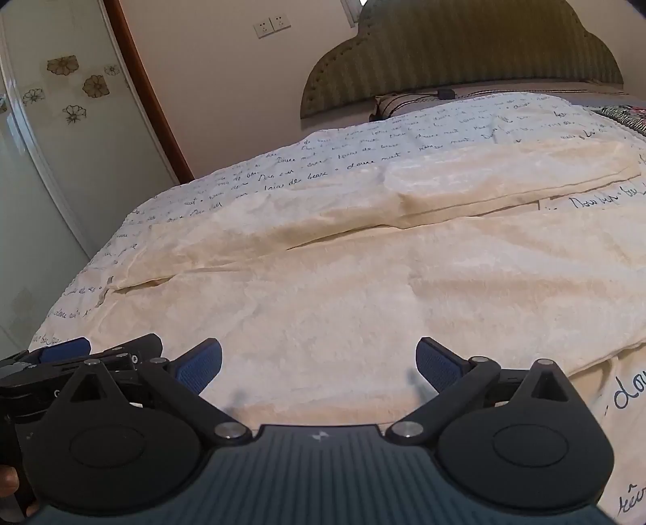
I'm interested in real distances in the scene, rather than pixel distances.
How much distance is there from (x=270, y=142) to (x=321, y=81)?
42.6 centimetres

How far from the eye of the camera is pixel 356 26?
42.53 inches

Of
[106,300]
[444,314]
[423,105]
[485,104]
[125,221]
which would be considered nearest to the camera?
[444,314]

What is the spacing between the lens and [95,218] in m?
0.945

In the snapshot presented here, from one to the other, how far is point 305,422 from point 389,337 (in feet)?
0.262

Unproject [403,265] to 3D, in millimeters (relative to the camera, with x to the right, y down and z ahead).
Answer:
(68, -5, 240)

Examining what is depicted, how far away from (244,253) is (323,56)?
129.6 cm

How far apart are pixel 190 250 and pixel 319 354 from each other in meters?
0.233

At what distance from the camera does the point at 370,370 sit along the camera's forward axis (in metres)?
0.181

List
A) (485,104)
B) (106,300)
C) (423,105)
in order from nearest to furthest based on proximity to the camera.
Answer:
1. (106,300)
2. (485,104)
3. (423,105)

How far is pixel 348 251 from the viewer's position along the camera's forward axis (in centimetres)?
27.9

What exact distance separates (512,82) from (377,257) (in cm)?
159.4

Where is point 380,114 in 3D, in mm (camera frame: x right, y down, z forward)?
(261, -690, 1188)

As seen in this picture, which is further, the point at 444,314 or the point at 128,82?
the point at 128,82

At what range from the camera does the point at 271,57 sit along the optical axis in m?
1.196

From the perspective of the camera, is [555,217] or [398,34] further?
[398,34]

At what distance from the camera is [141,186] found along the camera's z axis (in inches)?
49.68

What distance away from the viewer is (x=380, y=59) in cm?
113.6

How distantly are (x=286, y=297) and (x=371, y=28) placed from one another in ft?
4.620

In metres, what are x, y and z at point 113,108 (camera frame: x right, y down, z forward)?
(-1.010, -0.795, 1.056)

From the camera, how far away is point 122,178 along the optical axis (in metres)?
1.127

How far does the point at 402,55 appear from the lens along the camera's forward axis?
111.2cm

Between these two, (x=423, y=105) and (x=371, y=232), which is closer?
(x=371, y=232)
